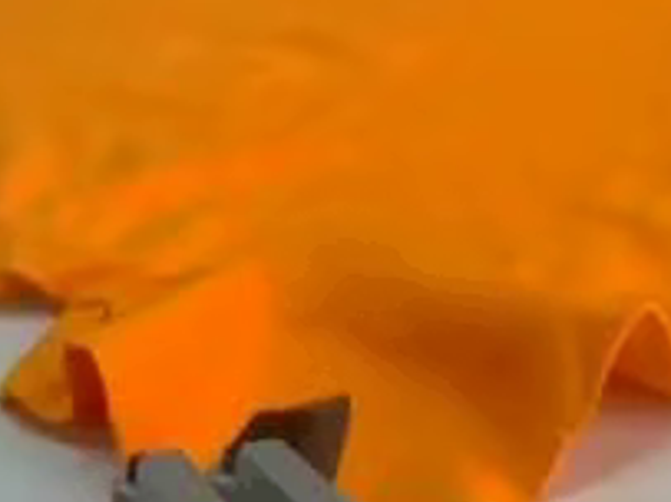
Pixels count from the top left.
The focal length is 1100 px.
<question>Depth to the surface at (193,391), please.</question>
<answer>28.8 cm</answer>
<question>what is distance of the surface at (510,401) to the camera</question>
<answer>27.2 cm</answer>
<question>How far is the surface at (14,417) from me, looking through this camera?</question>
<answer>30.1 cm</answer>
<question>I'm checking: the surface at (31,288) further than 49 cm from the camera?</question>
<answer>nope</answer>
